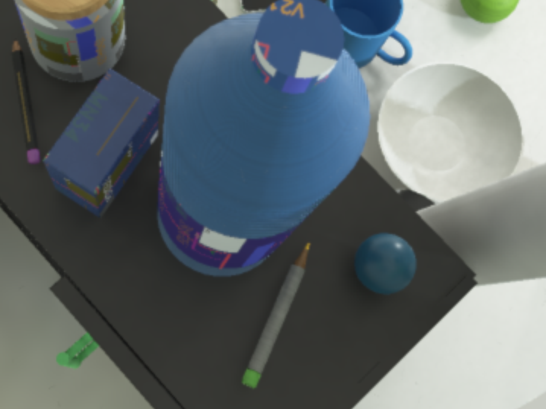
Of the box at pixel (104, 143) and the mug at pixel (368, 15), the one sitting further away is the mug.
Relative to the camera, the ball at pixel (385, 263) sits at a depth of 57 centimetres.
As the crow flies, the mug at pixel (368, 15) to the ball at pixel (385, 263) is 62 centimetres.
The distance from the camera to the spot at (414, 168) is 108 centimetres.
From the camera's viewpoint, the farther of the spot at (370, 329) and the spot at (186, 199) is the spot at (370, 329).
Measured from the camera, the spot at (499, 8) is 109 centimetres away.
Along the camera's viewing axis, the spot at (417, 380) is 104 centimetres out.
